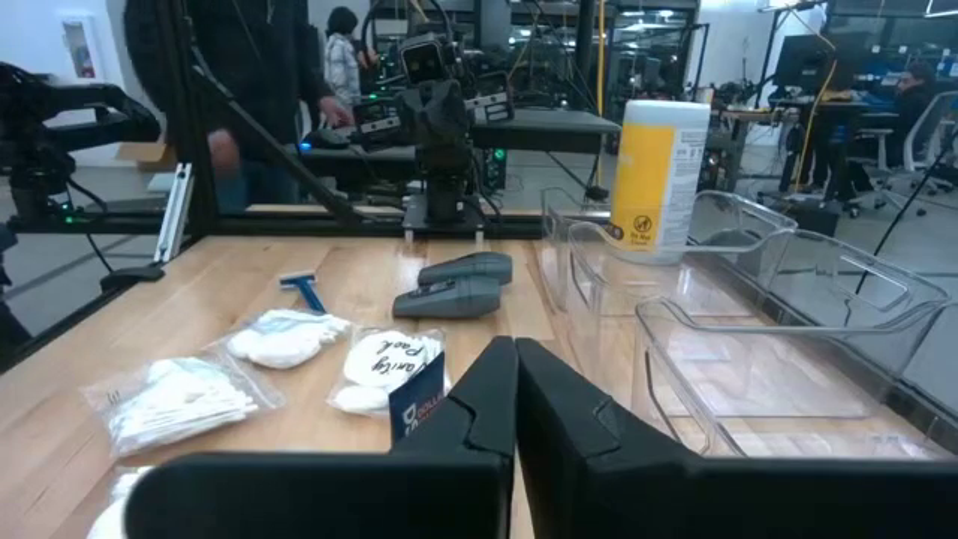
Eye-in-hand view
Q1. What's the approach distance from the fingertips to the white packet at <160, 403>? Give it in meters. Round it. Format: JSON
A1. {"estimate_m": 0.18}

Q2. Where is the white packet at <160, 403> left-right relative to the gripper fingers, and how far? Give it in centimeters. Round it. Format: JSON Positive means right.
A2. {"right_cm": -22}

